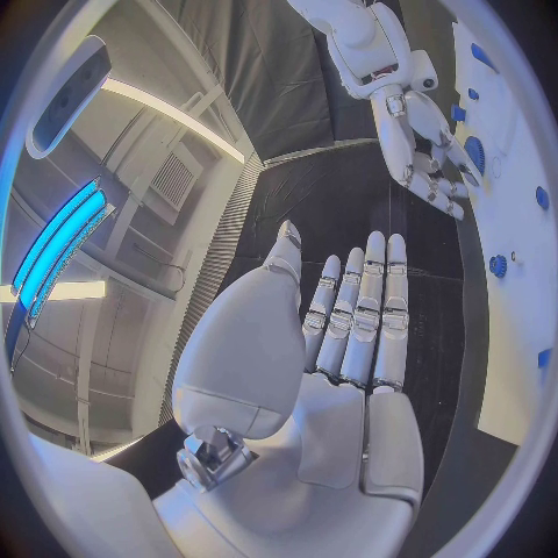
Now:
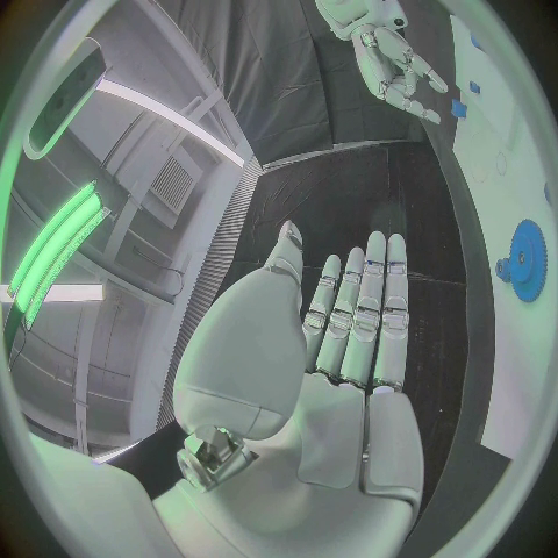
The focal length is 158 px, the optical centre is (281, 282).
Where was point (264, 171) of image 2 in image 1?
[265, 167]
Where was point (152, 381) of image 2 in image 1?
[154, 377]
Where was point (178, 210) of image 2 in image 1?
[178, 207]
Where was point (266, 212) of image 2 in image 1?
[267, 208]
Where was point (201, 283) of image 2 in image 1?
[202, 278]
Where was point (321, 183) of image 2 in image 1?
[322, 179]
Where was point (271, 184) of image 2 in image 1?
[272, 180]
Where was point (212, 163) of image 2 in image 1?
[212, 159]
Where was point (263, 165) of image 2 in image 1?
[264, 161]
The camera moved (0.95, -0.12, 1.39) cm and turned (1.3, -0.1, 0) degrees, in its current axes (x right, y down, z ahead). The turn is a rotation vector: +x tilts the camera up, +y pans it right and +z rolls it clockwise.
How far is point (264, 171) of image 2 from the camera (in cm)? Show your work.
In image 1: (265, 167)
Lens distortion: too large to triangulate
Estimated depth ≈ 137.6 cm
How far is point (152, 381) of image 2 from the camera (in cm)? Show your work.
In image 1: (154, 377)
Lens distortion: too large to triangulate
Estimated depth ≈ 120.0 cm
